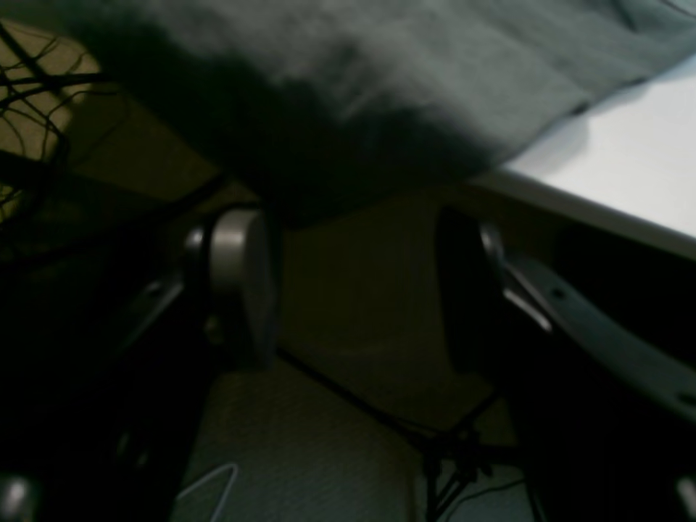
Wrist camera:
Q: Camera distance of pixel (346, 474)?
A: 65.6 cm.
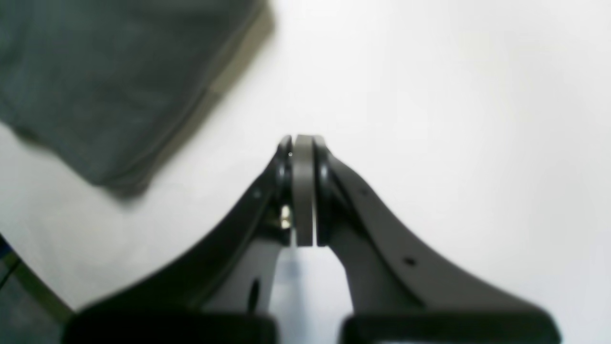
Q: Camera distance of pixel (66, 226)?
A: 17.7 cm.
